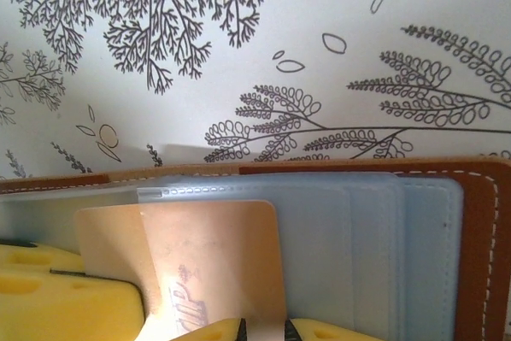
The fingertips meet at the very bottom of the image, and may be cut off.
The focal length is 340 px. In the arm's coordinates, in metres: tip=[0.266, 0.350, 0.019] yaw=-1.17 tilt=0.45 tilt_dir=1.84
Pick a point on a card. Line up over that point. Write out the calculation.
Card: at (217, 255)
Where the gripper would land: (269, 332)
Error right in the picture ≈ -0.013 m
Error up in the picture ≈ 0.024 m
Picture right, in the arm's axes = (cos(yaw), sin(yaw)) = (cos(-1.17), sin(-1.17)) = (0.390, -0.921)
Picture up, in the arm's axes = (-sin(yaw), cos(yaw)) = (0.921, 0.390)
Move = error right * picture right + error up * picture up = -0.013 * (0.390, -0.921) + 0.024 * (0.921, 0.390) = (0.017, 0.021) m
Goal = tip + move = (0.266, 0.350) + (0.017, 0.021) = (0.283, 0.371) m
Distance to move = sqrt(0.017^2 + 0.021^2) = 0.027 m
Lined up before the move (within 0.02 m)? 0.027 >= 0.02, so no
